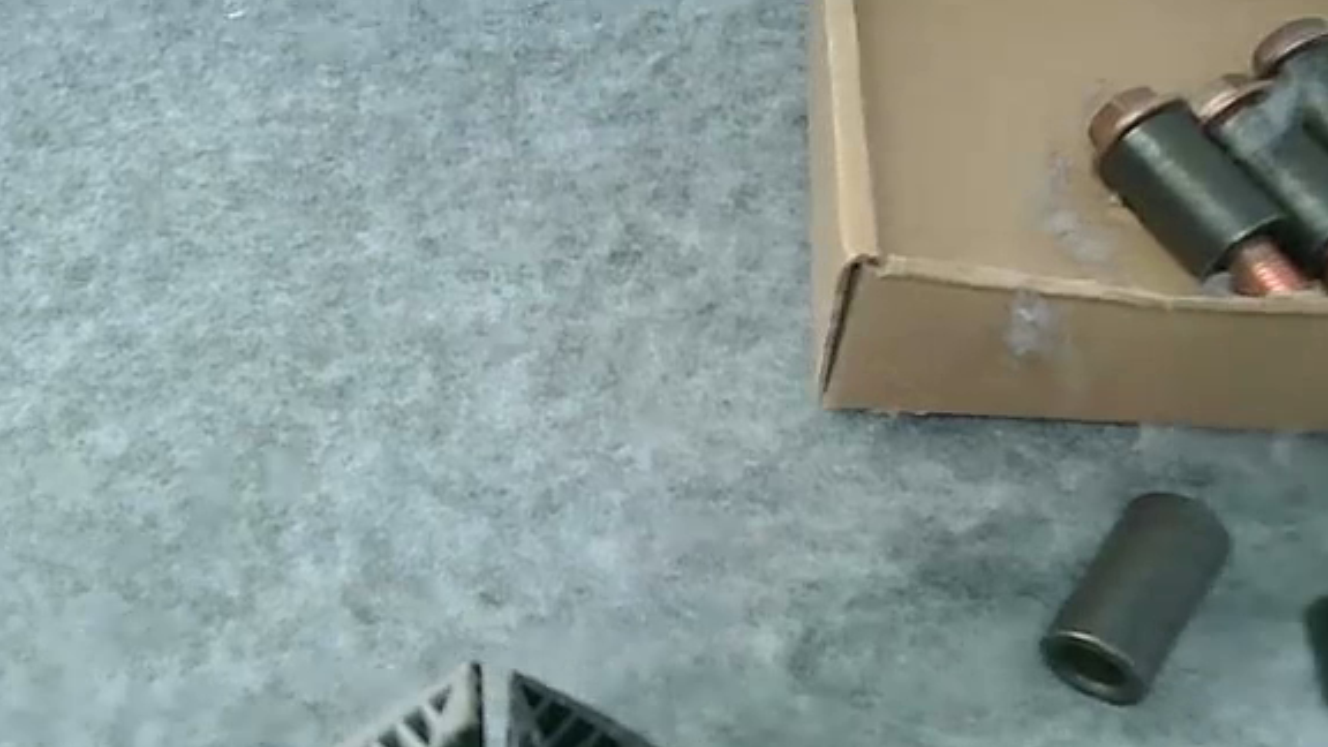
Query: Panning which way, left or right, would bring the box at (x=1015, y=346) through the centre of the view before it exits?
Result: right
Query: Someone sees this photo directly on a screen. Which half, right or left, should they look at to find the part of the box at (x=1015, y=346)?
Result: right
